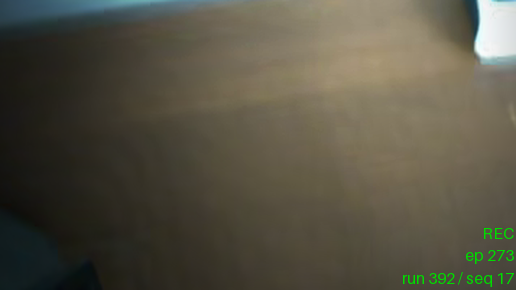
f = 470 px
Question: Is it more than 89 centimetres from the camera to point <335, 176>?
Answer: no

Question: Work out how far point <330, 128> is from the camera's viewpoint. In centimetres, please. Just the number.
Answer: 47.8

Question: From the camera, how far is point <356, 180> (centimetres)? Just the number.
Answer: 45.4

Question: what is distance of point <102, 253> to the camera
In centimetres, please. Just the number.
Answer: 48.4

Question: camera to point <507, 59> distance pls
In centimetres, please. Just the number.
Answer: 46.0

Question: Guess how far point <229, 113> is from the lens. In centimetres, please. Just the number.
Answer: 50.8

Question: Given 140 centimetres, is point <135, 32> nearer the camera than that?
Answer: yes

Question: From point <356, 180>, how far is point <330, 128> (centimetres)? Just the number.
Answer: 6.1

